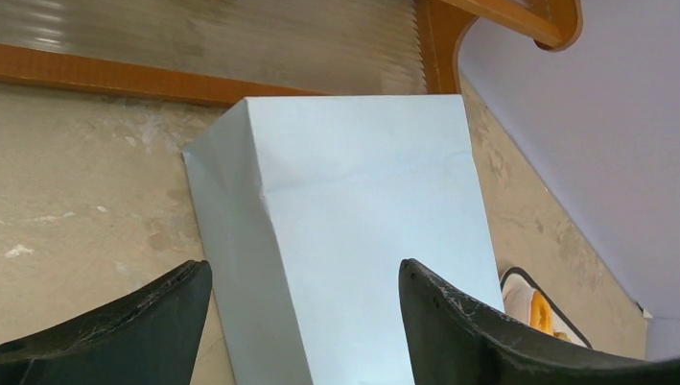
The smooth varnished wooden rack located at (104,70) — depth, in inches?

10.5 in.

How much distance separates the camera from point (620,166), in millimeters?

596 mm.

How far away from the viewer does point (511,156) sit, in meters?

0.605 m.

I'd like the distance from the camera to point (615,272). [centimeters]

75.7 cm.

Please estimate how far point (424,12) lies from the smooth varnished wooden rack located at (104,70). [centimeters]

38.8 cm.

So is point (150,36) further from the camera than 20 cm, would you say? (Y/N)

Y.

